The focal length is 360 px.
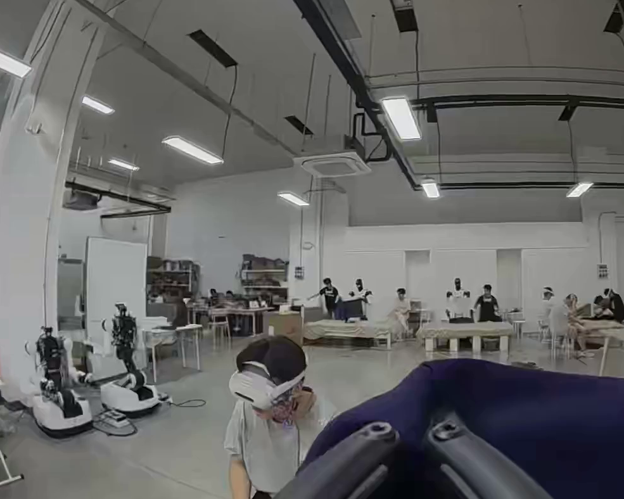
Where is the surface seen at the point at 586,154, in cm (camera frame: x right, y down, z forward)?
(665.0, -251.7, 691.1)

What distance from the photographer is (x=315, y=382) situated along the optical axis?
198.37 inches

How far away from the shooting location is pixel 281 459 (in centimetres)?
120.4

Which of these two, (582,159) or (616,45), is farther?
(582,159)

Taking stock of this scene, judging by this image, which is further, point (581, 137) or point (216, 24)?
point (581, 137)

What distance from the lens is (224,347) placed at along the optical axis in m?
7.775

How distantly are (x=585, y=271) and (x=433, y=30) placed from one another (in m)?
6.125

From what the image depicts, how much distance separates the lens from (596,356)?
4.779 meters

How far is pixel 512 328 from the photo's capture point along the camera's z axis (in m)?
6.435

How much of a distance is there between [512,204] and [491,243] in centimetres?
106.7

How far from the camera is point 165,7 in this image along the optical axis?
4534 mm

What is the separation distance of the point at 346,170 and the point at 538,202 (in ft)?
15.700

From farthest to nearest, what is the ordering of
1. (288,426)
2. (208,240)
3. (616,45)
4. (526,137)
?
(208,240)
(526,137)
(616,45)
(288,426)

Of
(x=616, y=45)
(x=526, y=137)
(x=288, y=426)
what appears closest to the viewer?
(x=288, y=426)

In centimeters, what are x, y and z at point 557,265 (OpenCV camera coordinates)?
(543.4, 33.5, 673.1)

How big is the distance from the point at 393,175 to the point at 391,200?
65.6 centimetres

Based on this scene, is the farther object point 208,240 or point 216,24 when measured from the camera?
point 208,240

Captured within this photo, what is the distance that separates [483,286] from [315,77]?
5.716 metres

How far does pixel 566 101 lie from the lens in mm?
3427

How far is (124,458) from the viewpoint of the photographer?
2.508 m

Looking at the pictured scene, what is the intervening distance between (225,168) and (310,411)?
10.255 m

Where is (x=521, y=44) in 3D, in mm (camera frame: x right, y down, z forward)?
(3157, -3446, 4555)

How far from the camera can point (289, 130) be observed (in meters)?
8.874
